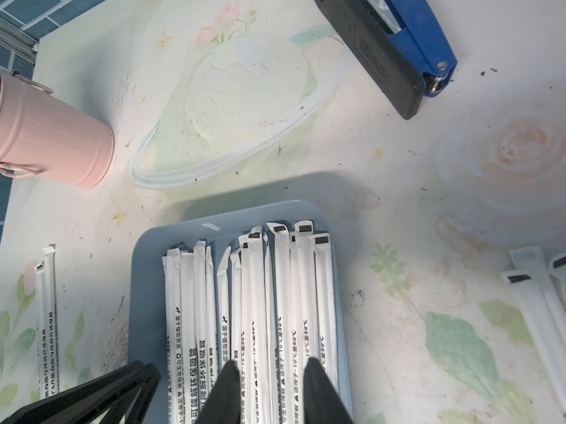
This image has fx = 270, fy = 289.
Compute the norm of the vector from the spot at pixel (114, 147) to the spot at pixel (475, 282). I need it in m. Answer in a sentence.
Measured point to point, the spot at pixel (114, 147) and the spot at pixel (475, 282) are 0.406 m apart.

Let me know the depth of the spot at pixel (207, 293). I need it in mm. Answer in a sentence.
Relative to the camera, the spot at pixel (207, 293) sits at a depth of 241 mm.

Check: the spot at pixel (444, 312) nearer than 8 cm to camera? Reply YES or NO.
NO

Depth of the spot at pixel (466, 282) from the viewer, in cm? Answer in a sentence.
The distance from the camera to the spot at pixel (466, 282) is 18.6 cm.

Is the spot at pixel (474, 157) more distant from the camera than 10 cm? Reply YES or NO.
YES

